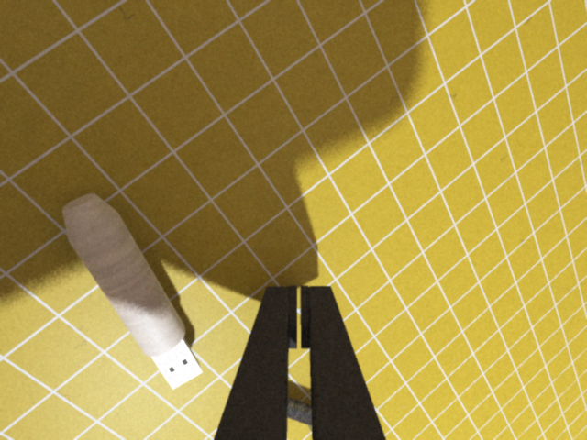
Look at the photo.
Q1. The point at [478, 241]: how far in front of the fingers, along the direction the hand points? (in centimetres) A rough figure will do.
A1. 3cm

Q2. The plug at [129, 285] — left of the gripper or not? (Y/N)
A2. Y

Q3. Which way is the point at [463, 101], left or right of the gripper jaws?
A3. right

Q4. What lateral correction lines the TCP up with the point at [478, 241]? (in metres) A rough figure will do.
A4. right 0.06m

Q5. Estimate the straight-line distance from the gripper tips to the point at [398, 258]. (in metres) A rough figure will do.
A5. 0.04m

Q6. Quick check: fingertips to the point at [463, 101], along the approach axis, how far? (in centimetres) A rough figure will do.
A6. 4cm

